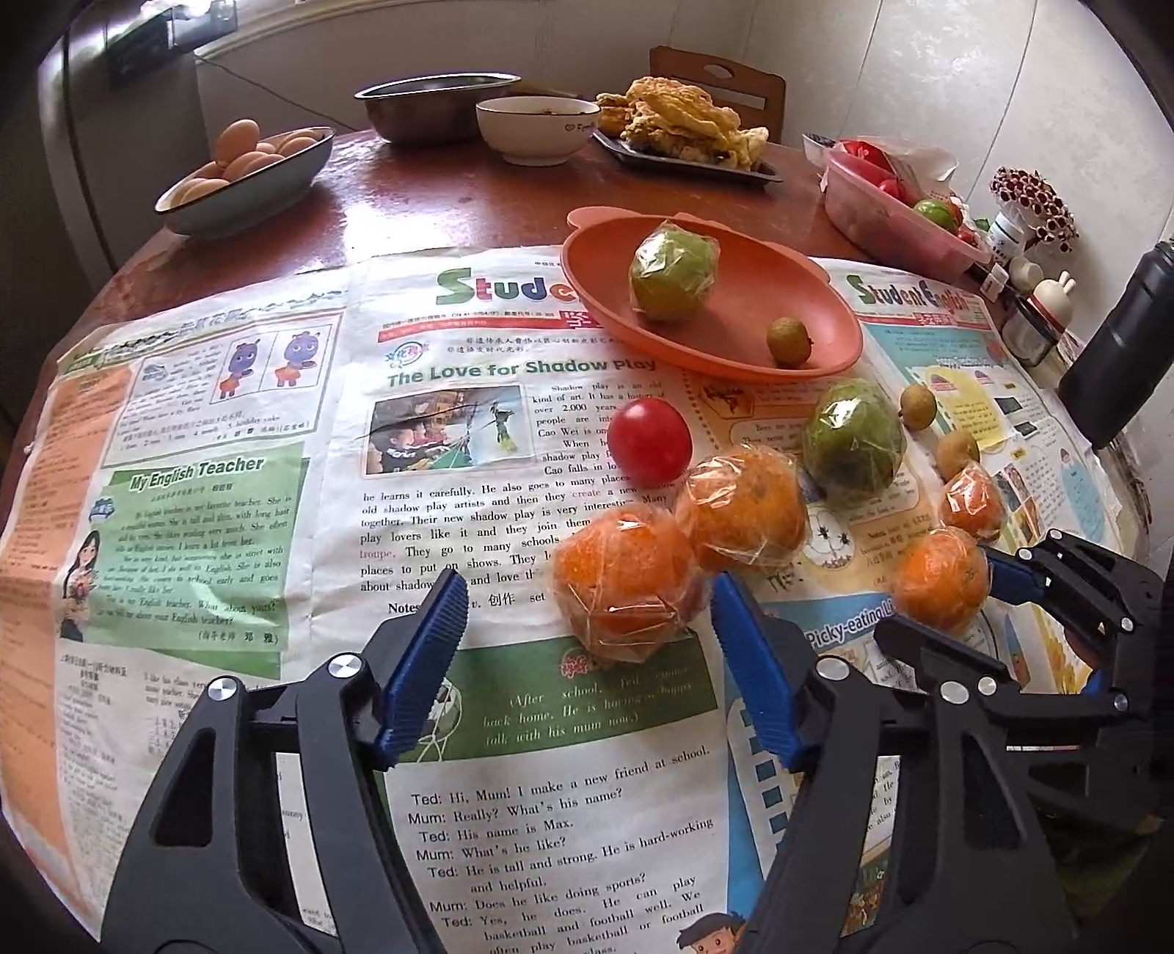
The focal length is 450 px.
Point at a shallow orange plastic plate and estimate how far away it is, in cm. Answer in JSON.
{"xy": [764, 282], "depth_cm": 23.6}
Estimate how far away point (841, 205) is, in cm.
33.0
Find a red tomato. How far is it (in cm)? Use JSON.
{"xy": [650, 442], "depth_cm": 14.4}
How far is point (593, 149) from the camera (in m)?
0.394
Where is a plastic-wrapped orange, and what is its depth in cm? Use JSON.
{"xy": [629, 581], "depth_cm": 10.2}
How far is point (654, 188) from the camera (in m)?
0.336
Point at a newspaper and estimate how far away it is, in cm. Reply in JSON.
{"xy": [254, 475], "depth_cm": 13.9}
